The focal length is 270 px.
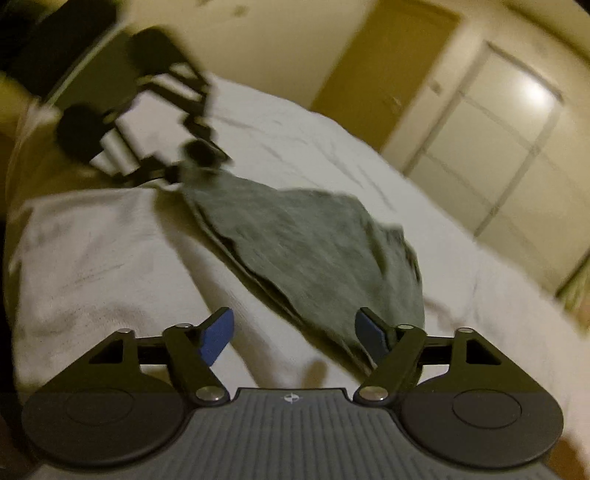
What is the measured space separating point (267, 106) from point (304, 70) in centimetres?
204.6

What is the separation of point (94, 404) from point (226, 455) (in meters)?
0.033

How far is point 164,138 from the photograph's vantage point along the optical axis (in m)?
0.343

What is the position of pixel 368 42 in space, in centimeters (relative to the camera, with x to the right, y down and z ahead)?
(82.0, -240.1, 238.5)

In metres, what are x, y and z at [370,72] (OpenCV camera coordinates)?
(0.804, -1.966, 2.459)

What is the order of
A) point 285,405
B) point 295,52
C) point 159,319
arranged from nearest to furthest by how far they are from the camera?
point 285,405
point 159,319
point 295,52

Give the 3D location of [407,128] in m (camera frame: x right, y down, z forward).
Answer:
(1.081, -1.226, 2.340)

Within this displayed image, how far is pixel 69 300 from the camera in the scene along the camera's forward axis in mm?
122

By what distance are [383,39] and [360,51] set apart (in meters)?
0.319

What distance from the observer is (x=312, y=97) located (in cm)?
279.8

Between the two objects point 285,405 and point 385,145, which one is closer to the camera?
point 285,405

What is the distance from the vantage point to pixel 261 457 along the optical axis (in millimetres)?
39

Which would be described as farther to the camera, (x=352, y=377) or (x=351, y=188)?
(x=351, y=188)

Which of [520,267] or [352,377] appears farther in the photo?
[520,267]

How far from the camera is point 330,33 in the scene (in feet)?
7.125

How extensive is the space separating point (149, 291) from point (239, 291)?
63 mm

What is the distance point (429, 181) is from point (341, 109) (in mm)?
1266

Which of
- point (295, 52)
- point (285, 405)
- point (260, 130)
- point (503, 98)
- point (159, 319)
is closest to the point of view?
point (285, 405)

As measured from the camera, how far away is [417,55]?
2.080 metres

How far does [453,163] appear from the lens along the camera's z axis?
2.084 metres

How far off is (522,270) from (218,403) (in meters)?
2.542

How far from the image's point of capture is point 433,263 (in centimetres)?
50.8

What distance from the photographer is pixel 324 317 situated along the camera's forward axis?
0.198m
